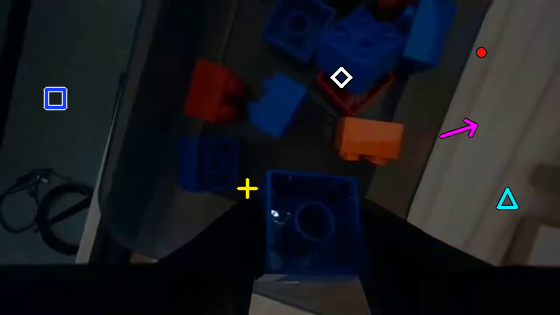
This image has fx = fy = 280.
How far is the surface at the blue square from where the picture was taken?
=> Approximately 1.06 m.
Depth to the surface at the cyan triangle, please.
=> Approximately 0.18 m.
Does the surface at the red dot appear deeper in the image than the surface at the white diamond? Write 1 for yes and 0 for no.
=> 1
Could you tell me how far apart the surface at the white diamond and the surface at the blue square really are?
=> Approximately 1.29 m.
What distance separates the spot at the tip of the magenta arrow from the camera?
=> Approximately 0.18 m.
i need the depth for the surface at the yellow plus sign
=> Approximately 0.19 m.
